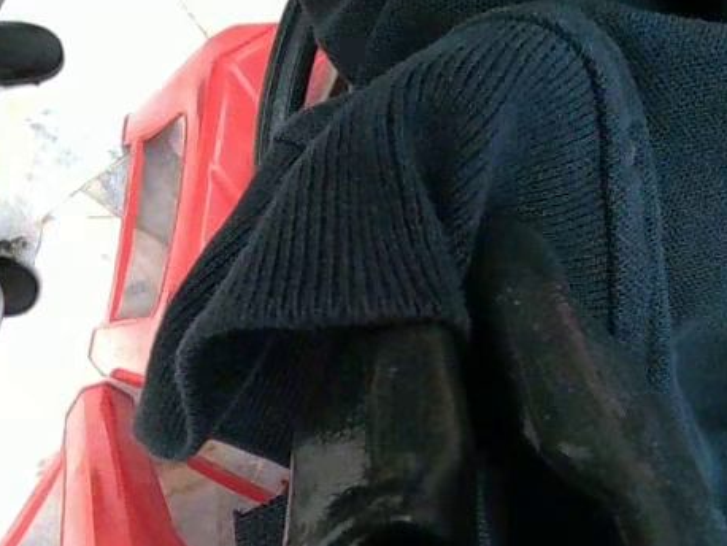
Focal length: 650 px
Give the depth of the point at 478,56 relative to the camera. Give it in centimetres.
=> about 8.1cm
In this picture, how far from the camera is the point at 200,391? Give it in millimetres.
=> about 72mm
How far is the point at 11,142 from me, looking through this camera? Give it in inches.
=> about 25.7in
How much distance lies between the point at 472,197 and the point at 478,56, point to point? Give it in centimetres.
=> about 1.8cm
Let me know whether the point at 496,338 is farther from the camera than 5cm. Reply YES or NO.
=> YES
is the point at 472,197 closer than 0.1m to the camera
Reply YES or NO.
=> YES
